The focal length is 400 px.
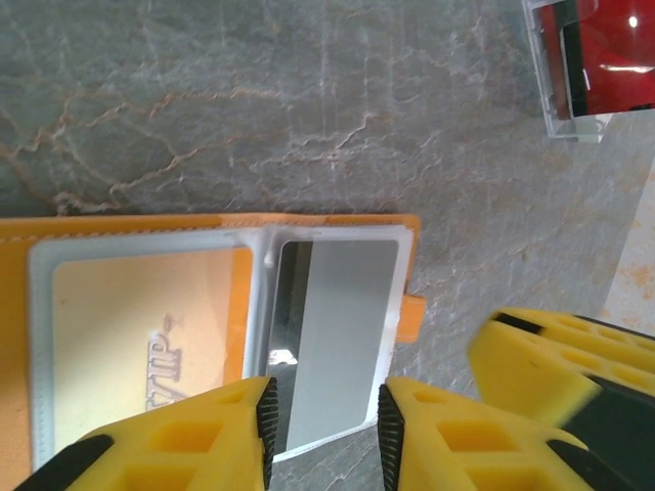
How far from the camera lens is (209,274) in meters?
0.12

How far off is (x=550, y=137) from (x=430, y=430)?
0.28 m

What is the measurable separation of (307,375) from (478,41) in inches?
6.81

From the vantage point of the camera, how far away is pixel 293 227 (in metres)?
0.13

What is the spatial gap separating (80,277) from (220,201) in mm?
45

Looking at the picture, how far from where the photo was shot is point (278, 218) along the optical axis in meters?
0.14

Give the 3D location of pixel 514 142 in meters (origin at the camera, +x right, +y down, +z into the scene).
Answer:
(0.117, -0.064, 0.245)

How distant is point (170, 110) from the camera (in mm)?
106

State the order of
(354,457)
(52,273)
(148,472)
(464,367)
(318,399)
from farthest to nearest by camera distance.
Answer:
(464,367), (354,457), (318,399), (52,273), (148,472)

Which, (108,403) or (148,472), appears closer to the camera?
(148,472)

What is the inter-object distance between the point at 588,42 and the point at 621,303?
491 millimetres

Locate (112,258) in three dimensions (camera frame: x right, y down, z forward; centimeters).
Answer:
(-5.1, 0.3, 9.7)

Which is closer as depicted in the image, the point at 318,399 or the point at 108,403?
the point at 108,403

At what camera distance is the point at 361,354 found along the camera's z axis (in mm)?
169

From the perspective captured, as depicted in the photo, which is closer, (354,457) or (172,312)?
(172,312)

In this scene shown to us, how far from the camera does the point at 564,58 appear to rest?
23.5 centimetres

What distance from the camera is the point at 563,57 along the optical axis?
23.4 centimetres

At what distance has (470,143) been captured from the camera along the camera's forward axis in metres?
0.21

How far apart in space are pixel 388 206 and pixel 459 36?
0.275 ft

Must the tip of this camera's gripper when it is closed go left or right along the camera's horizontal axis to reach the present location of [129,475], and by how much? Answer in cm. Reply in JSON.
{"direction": "left", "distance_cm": 2.9}

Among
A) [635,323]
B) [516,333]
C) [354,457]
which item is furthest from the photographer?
[635,323]

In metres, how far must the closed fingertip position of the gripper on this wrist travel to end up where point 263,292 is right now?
0.05

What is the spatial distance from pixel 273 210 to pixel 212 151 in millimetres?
30

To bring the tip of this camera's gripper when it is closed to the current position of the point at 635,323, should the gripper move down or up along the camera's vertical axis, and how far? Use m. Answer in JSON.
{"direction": "down", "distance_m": 0.075}

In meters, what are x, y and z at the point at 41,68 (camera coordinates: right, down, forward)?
(-0.061, -0.039, 0.086)

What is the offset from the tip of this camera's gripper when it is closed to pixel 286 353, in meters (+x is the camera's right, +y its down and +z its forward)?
(-0.014, 0.004, 0.050)

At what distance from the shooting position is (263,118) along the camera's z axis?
12.6cm
